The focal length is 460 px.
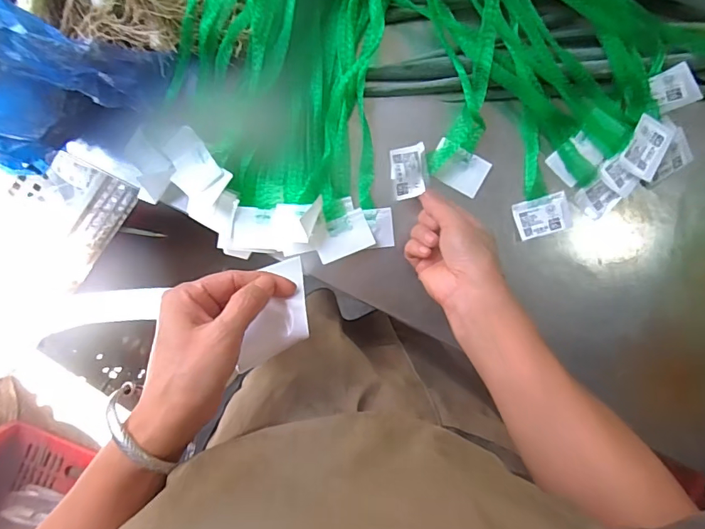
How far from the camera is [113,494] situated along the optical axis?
27.2 centimetres

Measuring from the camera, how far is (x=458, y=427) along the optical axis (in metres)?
0.40

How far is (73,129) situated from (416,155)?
1.137 feet

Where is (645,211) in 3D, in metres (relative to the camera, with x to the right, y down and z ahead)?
(0.316, -0.057, 0.494)

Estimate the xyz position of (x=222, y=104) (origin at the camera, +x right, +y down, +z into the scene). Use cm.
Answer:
(-12.1, -15.0, 42.8)

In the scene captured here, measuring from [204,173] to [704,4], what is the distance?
52.5 cm

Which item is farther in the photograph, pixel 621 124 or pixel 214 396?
pixel 621 124

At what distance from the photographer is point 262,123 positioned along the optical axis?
44.2 centimetres

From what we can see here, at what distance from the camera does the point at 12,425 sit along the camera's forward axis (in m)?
1.29

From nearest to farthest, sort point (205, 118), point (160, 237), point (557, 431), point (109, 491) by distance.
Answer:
point (109, 491) → point (557, 431) → point (205, 118) → point (160, 237)

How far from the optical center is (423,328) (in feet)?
1.60

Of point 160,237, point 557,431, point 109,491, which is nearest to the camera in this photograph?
point 109,491

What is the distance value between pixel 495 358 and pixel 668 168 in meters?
0.31

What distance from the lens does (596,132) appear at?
1.546 feet

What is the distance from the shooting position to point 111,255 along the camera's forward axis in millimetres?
997

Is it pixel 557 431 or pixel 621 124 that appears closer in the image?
pixel 557 431

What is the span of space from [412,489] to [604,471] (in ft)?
0.56

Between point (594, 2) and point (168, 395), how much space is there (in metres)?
0.49

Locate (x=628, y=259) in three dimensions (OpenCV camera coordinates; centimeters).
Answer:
(29.9, -0.6, 49.7)

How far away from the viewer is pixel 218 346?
27.8cm

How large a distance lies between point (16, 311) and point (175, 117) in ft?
3.25

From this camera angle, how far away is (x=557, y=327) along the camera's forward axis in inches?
19.67

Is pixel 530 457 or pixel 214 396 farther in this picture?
pixel 530 457
